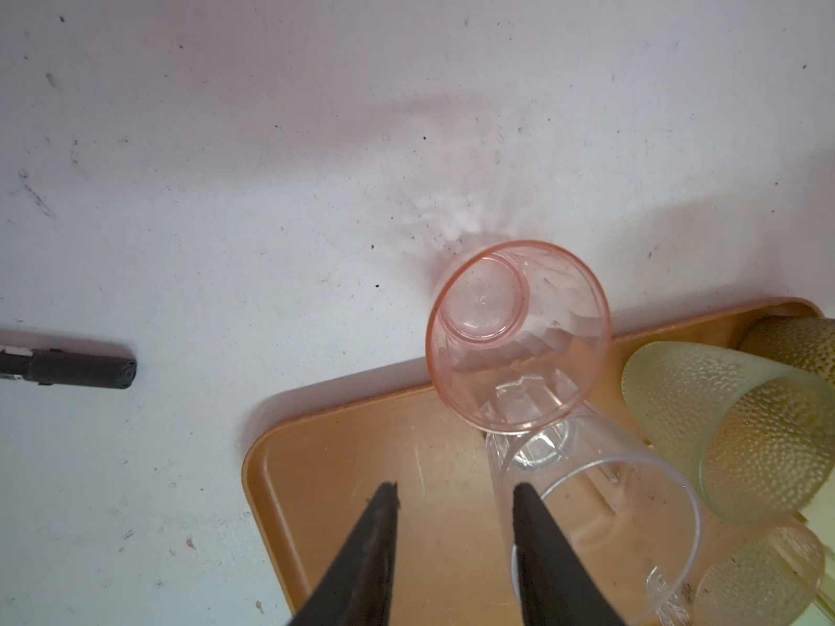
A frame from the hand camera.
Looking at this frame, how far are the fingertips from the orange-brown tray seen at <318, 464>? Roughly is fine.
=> 15 cm
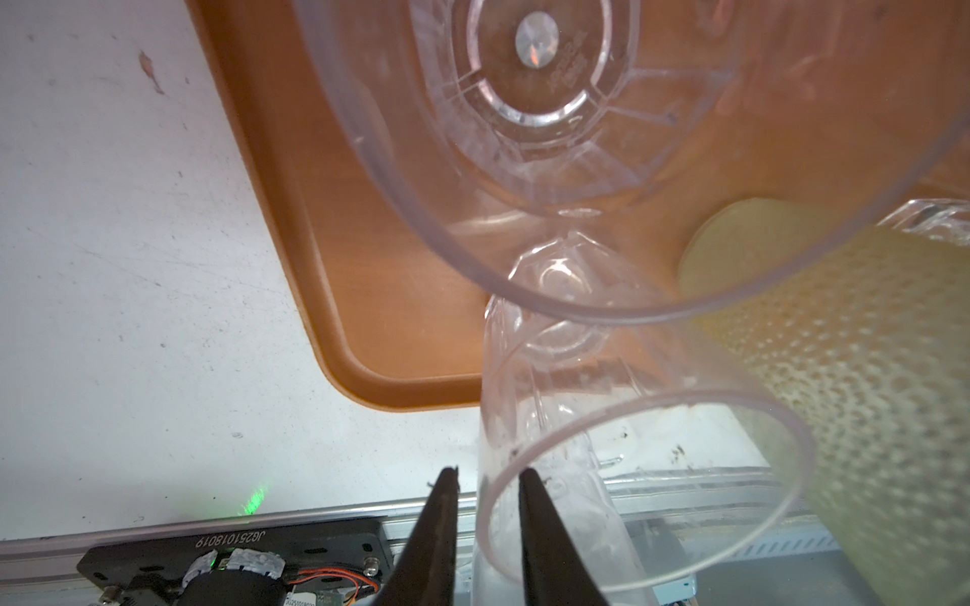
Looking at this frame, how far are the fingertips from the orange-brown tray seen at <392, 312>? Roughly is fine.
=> 9 cm
